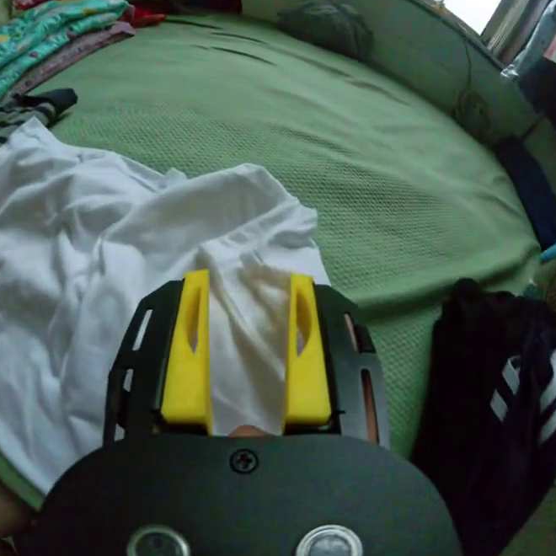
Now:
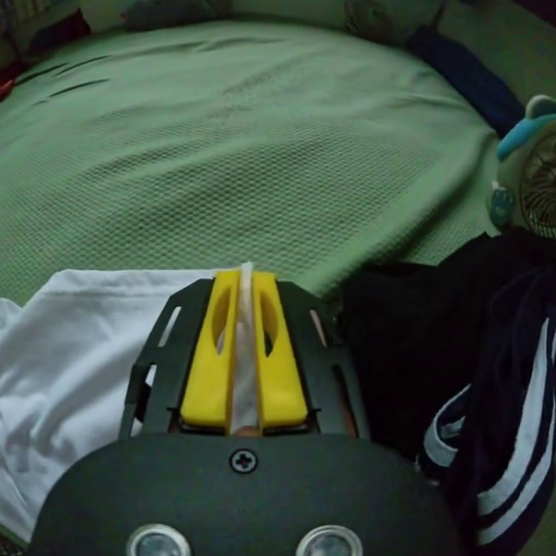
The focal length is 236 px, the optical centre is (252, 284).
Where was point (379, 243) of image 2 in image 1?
[460, 275]
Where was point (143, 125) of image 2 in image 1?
[313, 117]
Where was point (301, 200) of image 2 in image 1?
[416, 227]
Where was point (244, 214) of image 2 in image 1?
[383, 218]
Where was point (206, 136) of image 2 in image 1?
[362, 152]
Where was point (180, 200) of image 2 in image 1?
[344, 185]
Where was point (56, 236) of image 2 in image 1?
[232, 153]
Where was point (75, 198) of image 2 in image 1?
[254, 136]
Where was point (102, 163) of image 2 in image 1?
[280, 125]
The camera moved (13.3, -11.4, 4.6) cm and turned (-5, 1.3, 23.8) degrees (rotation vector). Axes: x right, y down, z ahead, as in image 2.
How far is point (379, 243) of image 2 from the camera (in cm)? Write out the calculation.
Match in image 1: (460, 275)
Lens distortion: too large to triangulate
Estimated depth ≈ 21.8 cm
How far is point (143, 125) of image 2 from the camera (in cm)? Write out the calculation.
Match in image 1: (313, 117)
Lens distortion: too large to triangulate
Estimated depth ≈ 29.7 cm
